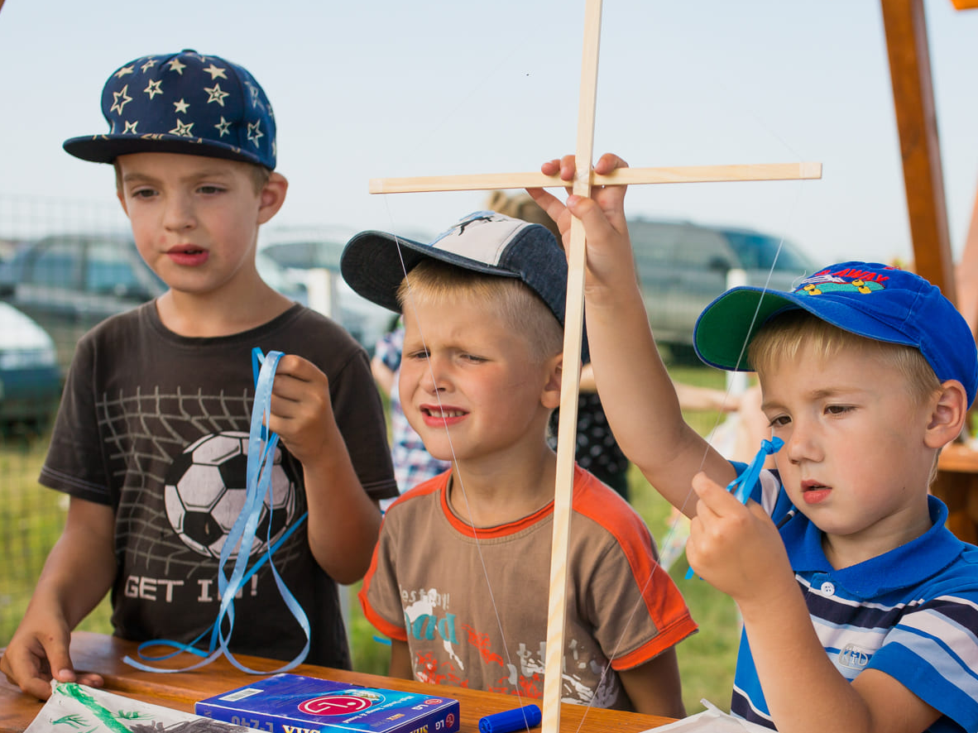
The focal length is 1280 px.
[INFO] the boy wearing blue cap located at column 203, row 398 distance from the horizontal wooden dowel located at column 601, row 179 (centimeters): 74
[INFO] closest to lens, the blue baseball cap with logo located at column 850, row 310 or the horizontal wooden dowel located at column 601, row 179: horizontal wooden dowel
[INFO] range point column 882, row 543 to the blue baseball cap with logo located at column 850, row 310 (centimeters): 22
[INFO] the boy wearing blue cap located at column 203, row 398 rearward offset from point column 882, row 543 (centimeters): 31
[INFO] camera proximity point column 252, row 304 vs point column 499, row 339: point column 499, row 339
[INFO] depth to point column 180, row 103 (centimeters): 141
[INFO] point column 180, row 103 to point column 252, row 304 straight line (centimeters): 25
